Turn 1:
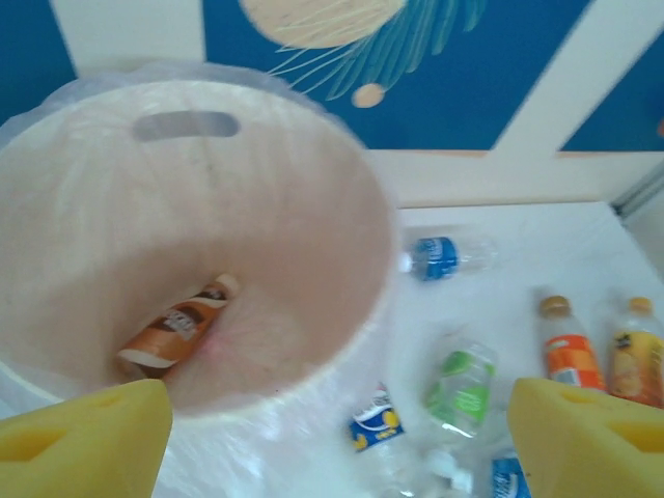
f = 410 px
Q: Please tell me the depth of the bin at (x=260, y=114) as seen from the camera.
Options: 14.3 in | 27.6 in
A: 14.3 in
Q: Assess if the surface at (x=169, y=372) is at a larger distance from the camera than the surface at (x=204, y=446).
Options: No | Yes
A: Yes
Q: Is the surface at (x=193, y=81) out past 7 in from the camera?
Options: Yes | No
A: Yes
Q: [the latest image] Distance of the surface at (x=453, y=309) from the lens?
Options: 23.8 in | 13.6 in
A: 23.8 in
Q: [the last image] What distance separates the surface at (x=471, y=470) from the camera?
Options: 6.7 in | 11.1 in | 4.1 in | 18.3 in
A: 18.3 in
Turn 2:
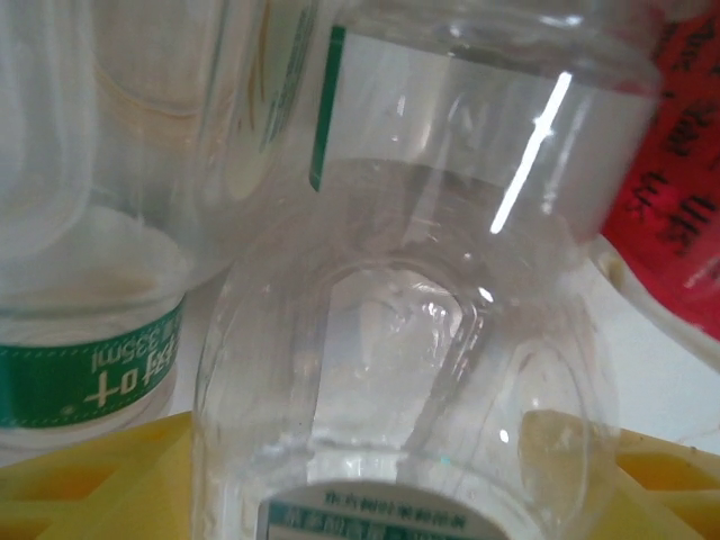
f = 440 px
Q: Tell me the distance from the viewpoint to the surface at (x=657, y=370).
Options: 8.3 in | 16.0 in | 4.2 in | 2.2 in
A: 4.2 in
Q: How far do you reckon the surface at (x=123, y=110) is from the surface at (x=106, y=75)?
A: 0.3 in
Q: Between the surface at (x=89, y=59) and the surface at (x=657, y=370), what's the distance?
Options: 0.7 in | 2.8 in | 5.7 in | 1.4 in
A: 5.7 in
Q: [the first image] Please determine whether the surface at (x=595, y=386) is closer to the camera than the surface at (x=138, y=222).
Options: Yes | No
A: No
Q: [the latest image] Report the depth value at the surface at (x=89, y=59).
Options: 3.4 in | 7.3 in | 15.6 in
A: 3.4 in
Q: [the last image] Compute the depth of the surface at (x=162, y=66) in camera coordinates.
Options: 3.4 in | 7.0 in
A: 3.4 in
